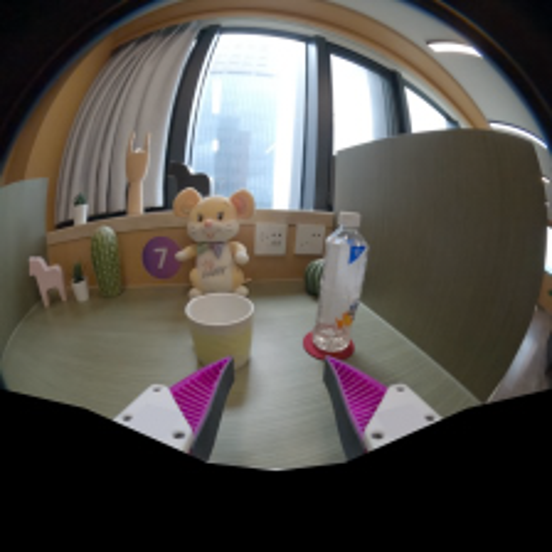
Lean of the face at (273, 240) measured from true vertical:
1 degree
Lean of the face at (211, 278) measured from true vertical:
16 degrees
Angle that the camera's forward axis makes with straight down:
71 degrees
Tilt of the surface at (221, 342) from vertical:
4 degrees
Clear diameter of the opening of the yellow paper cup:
8.5 cm
